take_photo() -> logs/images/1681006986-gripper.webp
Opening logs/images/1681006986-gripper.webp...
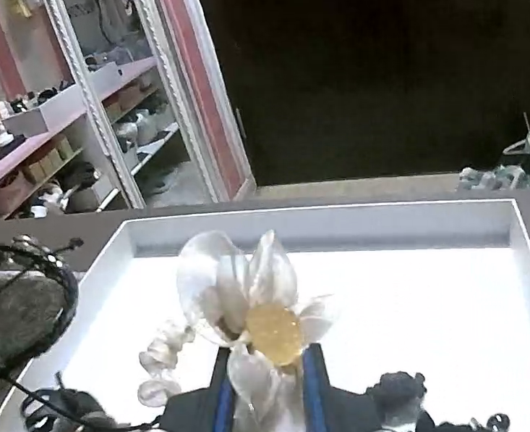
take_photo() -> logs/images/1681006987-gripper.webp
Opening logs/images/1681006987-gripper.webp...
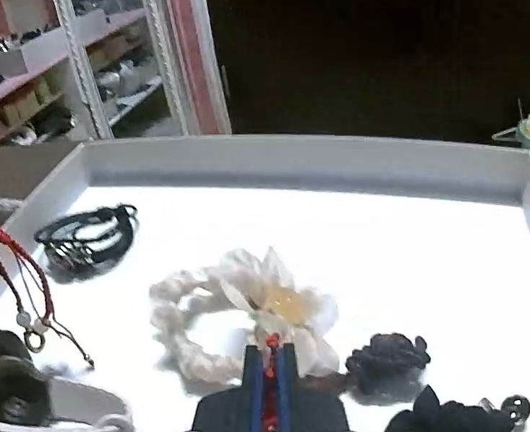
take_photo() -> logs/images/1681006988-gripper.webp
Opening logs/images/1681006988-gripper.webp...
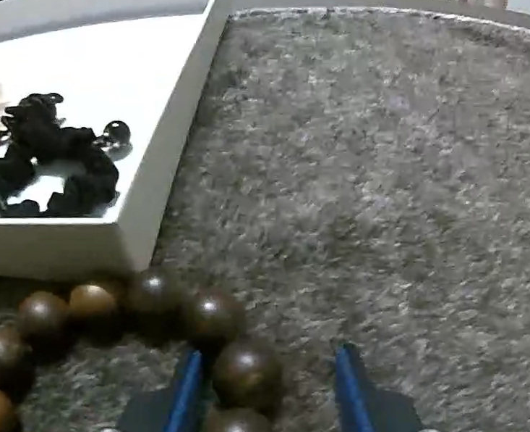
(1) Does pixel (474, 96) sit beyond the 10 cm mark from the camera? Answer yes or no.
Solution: Yes.
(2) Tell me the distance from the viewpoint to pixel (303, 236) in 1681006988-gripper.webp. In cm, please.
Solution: 15.6 cm.
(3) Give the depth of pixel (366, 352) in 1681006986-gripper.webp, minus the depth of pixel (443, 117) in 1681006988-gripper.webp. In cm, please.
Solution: 5.7 cm.
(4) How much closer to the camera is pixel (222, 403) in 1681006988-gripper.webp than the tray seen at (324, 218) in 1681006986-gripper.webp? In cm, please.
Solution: 23.2 cm.
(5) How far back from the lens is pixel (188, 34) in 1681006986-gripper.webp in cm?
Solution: 160.9 cm.
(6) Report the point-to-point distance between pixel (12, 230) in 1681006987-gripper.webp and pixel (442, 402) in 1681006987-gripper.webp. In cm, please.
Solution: 27.3 cm.
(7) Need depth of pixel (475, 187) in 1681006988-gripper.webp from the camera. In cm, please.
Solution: 16.9 cm.
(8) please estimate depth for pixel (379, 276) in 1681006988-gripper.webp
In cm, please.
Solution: 14.3 cm.
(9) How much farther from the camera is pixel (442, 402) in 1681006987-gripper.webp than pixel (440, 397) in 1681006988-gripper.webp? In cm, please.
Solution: 5.3 cm.
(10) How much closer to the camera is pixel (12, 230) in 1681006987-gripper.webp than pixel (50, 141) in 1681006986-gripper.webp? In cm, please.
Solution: 130.9 cm.
